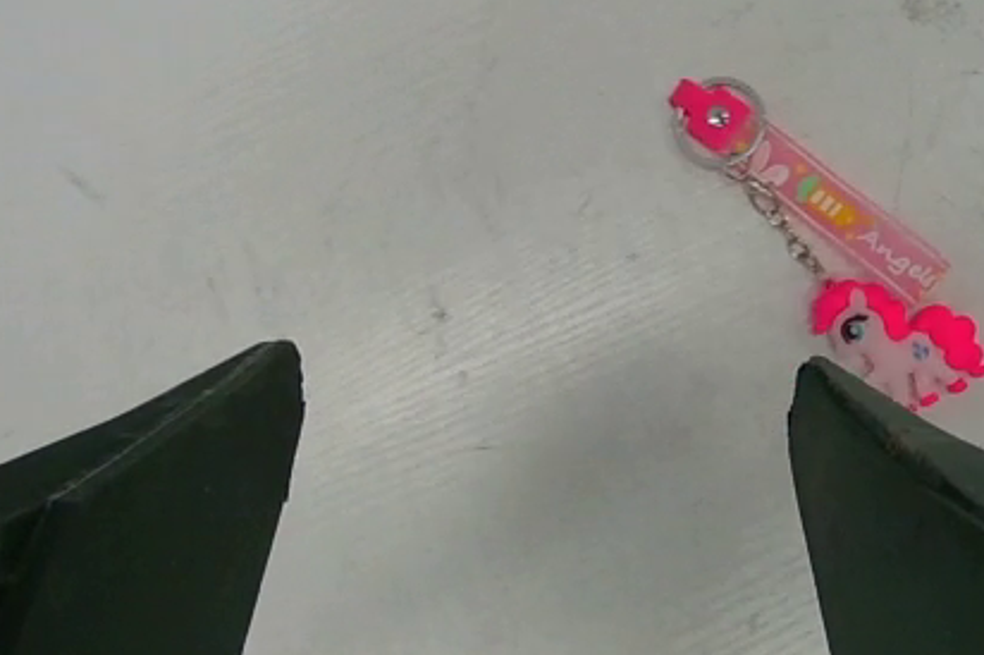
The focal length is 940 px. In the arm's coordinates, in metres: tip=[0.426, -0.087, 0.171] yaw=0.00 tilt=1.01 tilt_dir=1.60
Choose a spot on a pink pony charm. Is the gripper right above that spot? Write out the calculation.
Pink pony charm: pixel (906, 338)
Spot straight below the gripper: (582, 373)
Gap right in the image ≈ 0.100 m
Gap up in the image ≈ 0.011 m
Image right, in the arm's axes = (cos(yaw), sin(yaw)) = (cos(0.00), sin(0.00)) = (1.000, 0.000)
Image up, in the arm's axes = (-sin(yaw), cos(yaw)) = (0.000, 1.000)
Move = gap right * image right + gap up * image up = 0.100 * (1.000, 0.000) + 0.011 * (0.000, 1.000) = (0.100, 0.011) m
Target = tip + move = (0.426, -0.087) + (0.100, 0.011) = (0.526, -0.076) m
Distance to move = sqrt(0.100^2 + 0.011^2) = 0.101 m
Lined up (within 0.02 m)? 0.101 >= 0.02, so no
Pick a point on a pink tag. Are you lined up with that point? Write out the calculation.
Pink tag: pixel (846, 213)
Spot straight below the gripper: (582, 373)
Gap right in the image ≈ 0.083 m
Gap up in the image ≈ 0.050 m
Image right, in the arm's axes = (cos(yaw), sin(yaw)) = (cos(0.00), sin(0.00)) = (1.000, 0.000)
Image up, in the arm's axes = (-sin(yaw), cos(yaw)) = (0.000, 1.000)
Move = gap right * image right + gap up * image up = 0.083 * (1.000, 0.000) + 0.050 * (0.000, 1.000) = (0.083, 0.050) m
Target = tip + move = (0.426, -0.087) + (0.083, 0.050) = (0.509, -0.037) m
Distance to move = sqrt(0.083^2 + 0.050^2) = 0.097 m
Lined up (within 0.02 m)? 0.097 >= 0.02, so no
